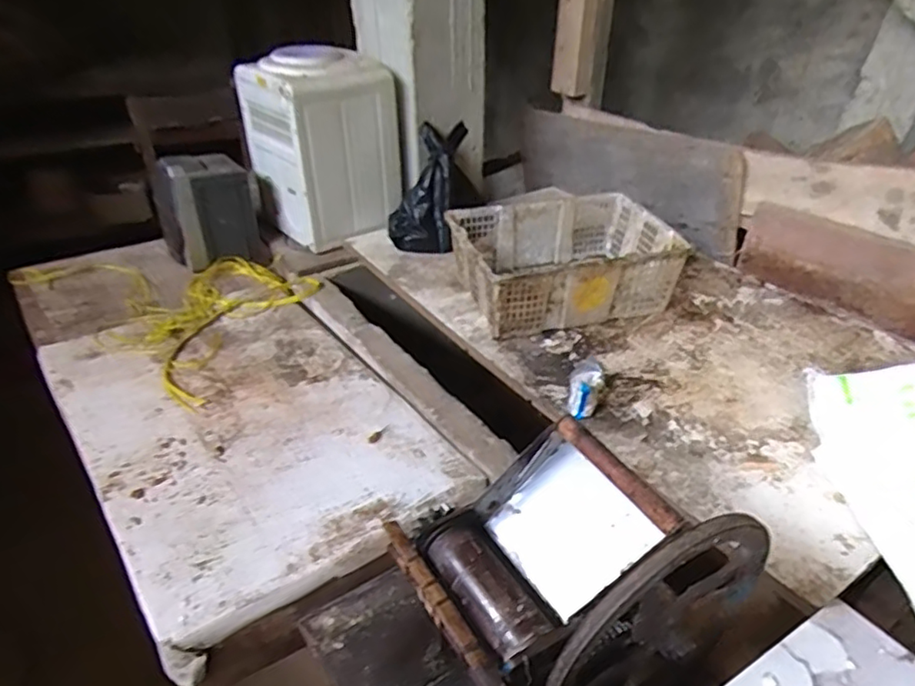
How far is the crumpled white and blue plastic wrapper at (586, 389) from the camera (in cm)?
115.6
